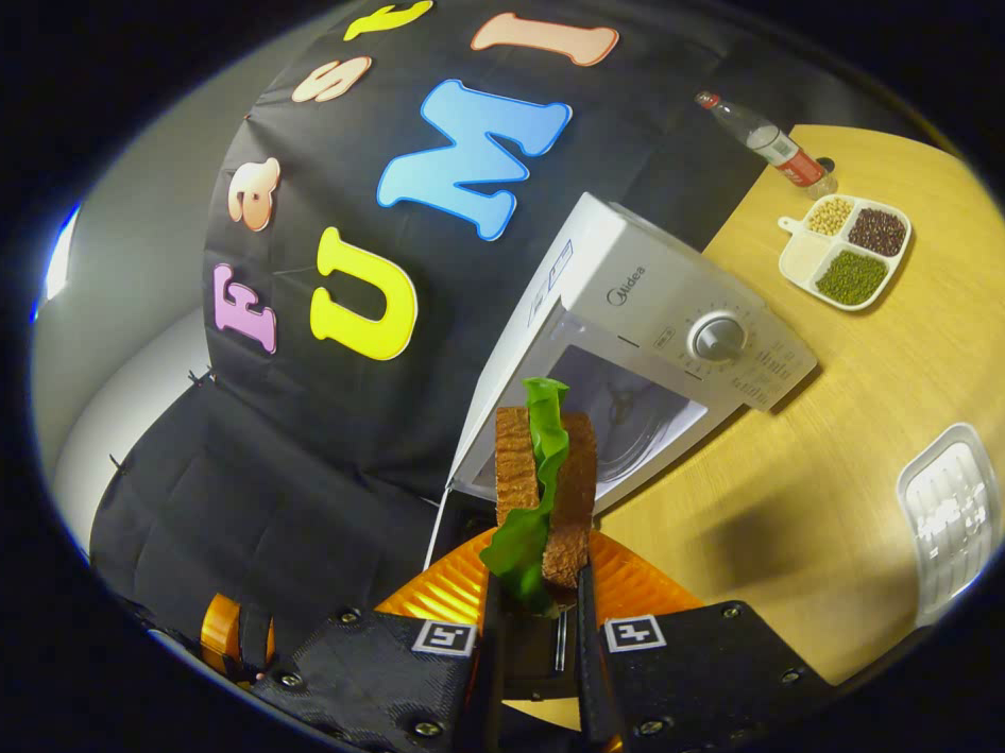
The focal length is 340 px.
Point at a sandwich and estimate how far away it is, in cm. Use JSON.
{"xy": [533, 555], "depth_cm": 9.9}
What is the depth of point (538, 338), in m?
0.270
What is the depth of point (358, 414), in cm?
85.0
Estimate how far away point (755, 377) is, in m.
0.257
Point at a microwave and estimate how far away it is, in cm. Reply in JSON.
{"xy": [637, 325], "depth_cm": 23.6}
